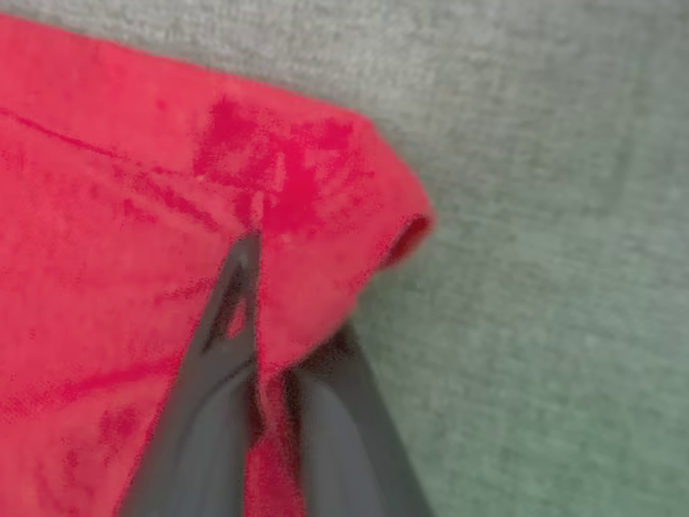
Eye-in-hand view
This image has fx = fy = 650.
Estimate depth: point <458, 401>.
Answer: approximately 9.6 cm
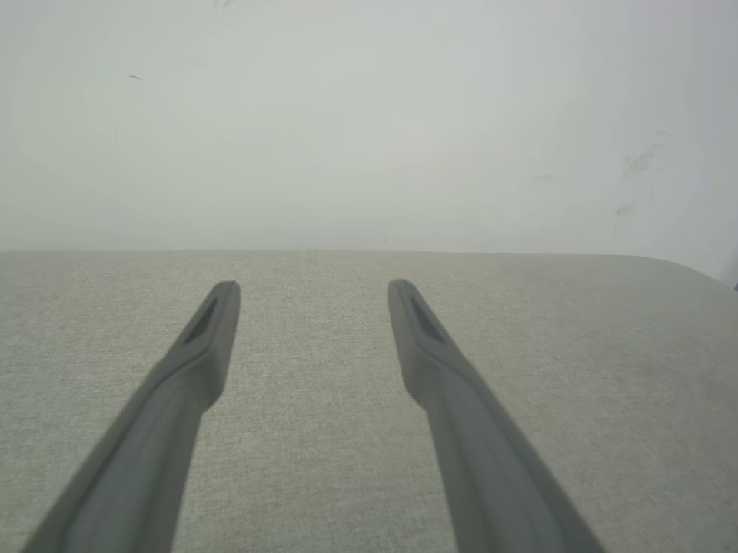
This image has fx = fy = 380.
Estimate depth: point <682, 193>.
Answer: approximately 78.9 cm
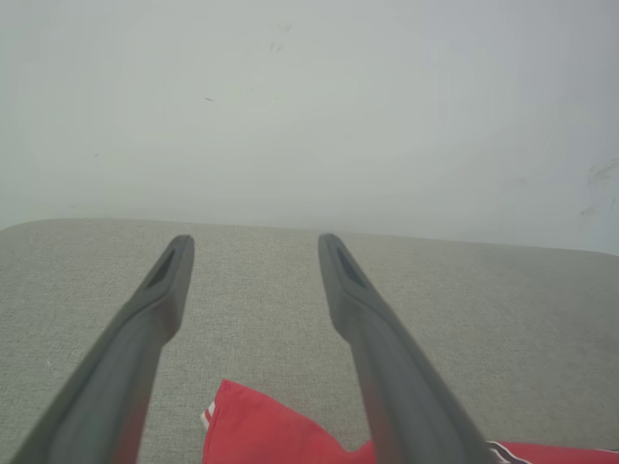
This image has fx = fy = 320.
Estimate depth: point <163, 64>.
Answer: approximately 48.1 cm
